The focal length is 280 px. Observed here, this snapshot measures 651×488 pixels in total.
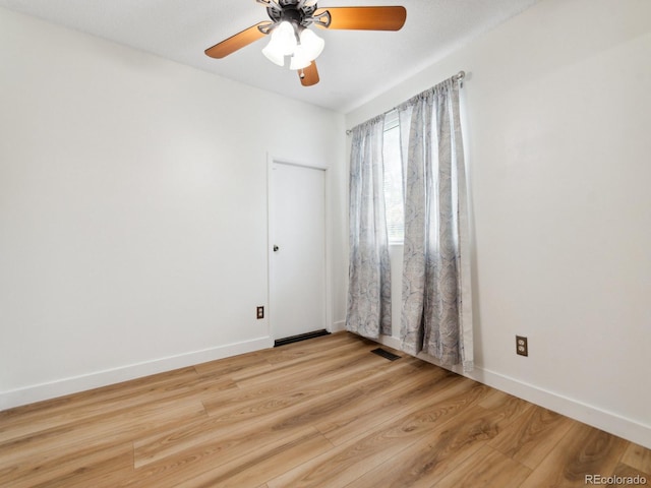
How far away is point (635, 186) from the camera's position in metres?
1.46

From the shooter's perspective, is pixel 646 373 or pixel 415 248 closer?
pixel 646 373

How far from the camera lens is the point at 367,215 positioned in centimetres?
300

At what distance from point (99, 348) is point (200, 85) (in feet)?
7.62

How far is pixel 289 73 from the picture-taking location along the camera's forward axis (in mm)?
2553

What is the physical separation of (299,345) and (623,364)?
2.38 meters

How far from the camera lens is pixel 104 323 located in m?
2.09

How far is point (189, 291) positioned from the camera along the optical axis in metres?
2.44

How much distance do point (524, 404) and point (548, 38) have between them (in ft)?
7.72

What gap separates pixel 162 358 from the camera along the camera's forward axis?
231 centimetres

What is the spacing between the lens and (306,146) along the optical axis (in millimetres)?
3148

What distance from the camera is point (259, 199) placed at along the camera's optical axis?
111 inches

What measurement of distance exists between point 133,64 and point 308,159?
170cm

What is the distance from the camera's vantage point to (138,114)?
7.35 feet

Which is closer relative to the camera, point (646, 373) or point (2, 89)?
point (646, 373)

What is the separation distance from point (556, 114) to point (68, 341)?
361 cm

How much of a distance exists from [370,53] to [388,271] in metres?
1.95

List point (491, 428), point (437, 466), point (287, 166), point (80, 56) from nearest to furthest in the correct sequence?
point (437, 466) < point (491, 428) < point (80, 56) < point (287, 166)

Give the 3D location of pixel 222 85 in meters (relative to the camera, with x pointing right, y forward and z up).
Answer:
(-0.97, 2.62, 1.49)

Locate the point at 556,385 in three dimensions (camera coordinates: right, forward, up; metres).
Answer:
(1.43, 1.72, -0.88)

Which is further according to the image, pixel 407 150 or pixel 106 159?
pixel 407 150

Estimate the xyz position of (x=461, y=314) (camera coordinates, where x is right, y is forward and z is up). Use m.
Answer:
(1.02, 2.10, -0.53)

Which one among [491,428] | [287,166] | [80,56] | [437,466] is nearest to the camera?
[437,466]
